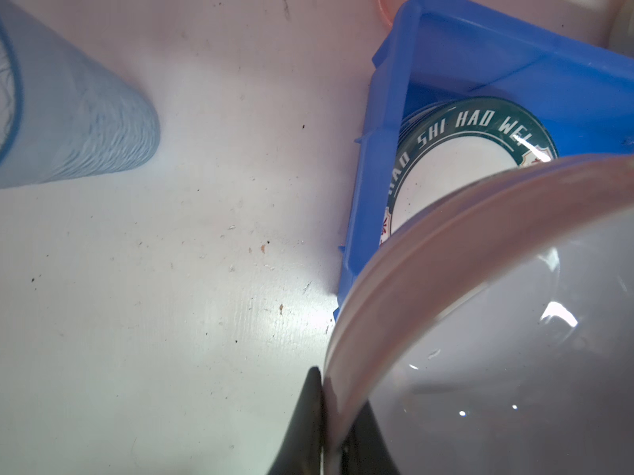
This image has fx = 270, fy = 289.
depth of the spot at pixel (x=306, y=87)
In centimeters, please.
Answer: 23.7 centimetres
Is the spot at pixel (x=175, y=66) more than 11 centimetres from where the picture was taken? Return a boolean.
Answer: true
Which one is more in the foreground, the spot at pixel (x=94, y=122) or the spot at pixel (x=288, y=228)?
Answer: the spot at pixel (x=94, y=122)
How far away does the spot at pixel (x=159, y=91) sit from the point where this was shot? In centimeters, please.
Answer: 22.4 centimetres
